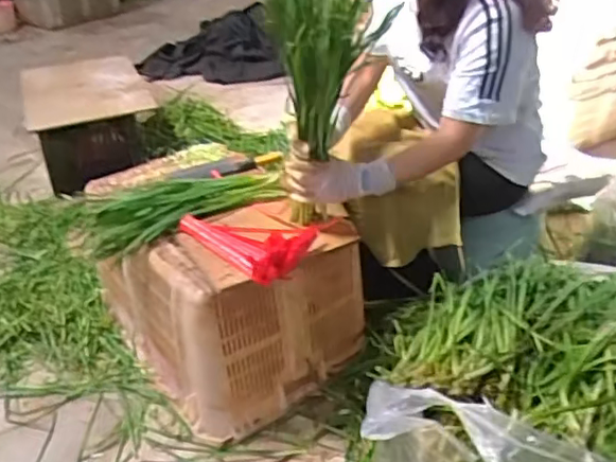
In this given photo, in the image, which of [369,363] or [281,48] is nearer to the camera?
[281,48]

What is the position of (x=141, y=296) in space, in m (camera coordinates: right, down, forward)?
(-0.340, 0.133, 1.286)

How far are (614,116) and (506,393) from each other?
186.3cm

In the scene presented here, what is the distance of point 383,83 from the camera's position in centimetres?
185.8

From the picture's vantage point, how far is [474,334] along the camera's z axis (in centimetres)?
90.4

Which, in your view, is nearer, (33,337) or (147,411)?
(147,411)

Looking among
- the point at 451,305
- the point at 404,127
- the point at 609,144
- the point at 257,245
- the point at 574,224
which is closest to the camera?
the point at 451,305

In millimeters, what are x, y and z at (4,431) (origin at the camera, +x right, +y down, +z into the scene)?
(-628, 416, 1303)

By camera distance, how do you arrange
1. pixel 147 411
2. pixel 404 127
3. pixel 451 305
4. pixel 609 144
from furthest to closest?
pixel 609 144 → pixel 404 127 → pixel 147 411 → pixel 451 305

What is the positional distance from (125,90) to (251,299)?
3.940 feet

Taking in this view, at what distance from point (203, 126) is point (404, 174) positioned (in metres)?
1.262

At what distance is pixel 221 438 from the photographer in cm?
126.1

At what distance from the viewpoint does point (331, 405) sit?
1.370 metres

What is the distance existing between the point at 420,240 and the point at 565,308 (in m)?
0.507

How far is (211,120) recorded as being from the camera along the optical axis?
238.2 cm

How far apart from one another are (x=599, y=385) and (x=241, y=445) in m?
0.710

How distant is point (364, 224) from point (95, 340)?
0.696 m

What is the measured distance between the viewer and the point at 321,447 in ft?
4.071

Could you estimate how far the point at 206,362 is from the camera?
3.931 feet

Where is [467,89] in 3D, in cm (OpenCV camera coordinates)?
(30.6, -27.2, 121.0)

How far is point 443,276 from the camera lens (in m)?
1.165

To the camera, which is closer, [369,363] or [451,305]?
[451,305]

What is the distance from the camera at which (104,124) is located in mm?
1989
